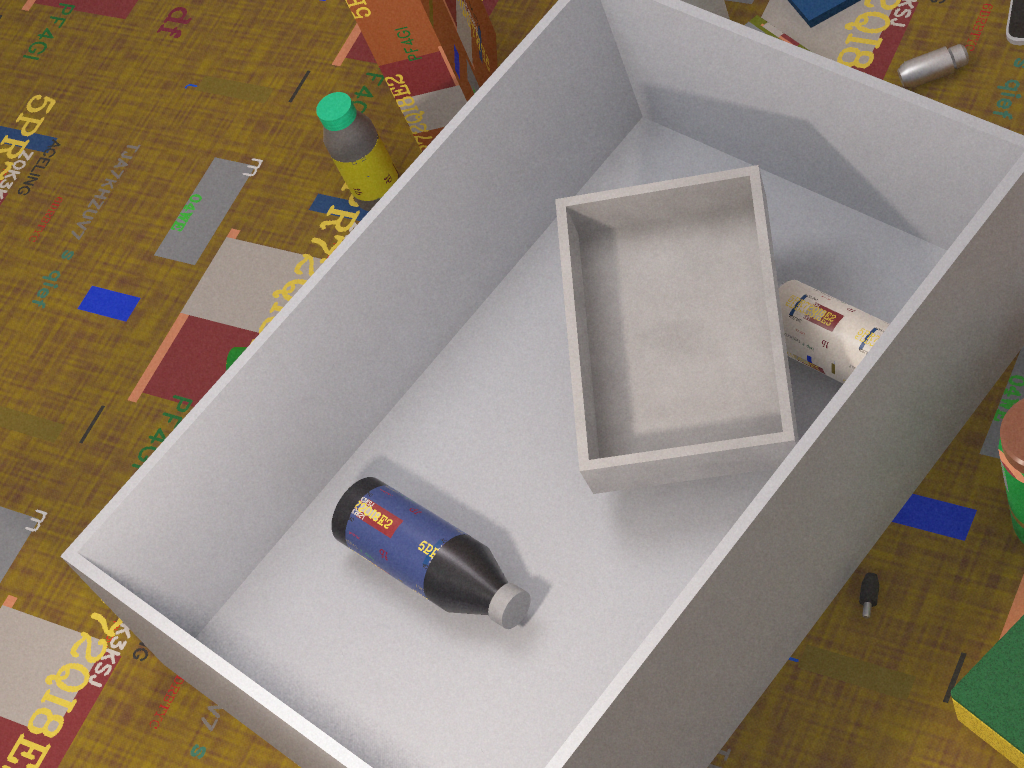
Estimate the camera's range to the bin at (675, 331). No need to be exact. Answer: 1.5 metres
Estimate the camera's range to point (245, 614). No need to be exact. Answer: 1.6 metres
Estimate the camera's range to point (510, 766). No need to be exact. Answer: 1.4 metres
